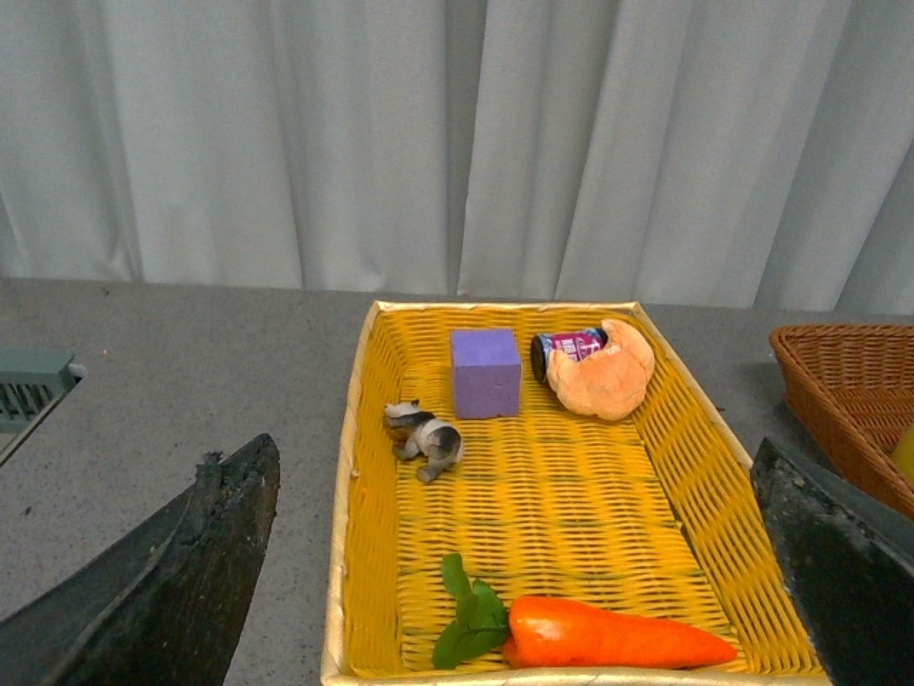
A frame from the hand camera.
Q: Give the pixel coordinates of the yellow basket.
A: x=359, y=488
